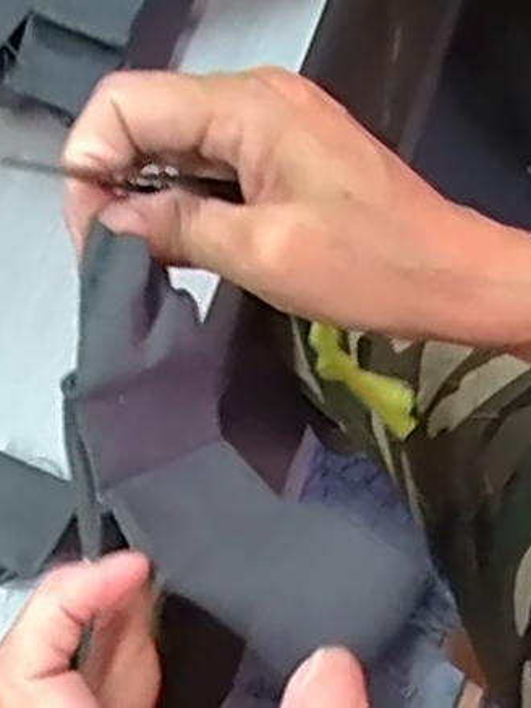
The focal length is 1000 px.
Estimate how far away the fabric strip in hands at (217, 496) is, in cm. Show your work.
Edge pixels: (84, 249), (379, 655)
True size ≈ 12.8 cm
Apparent size = √((379 - 84)² + (655 - 249)²) = 502 px
Distance from the camera = focal length × true size / apparent size = 1000 × 12.8 / 502 = 25.5 cm
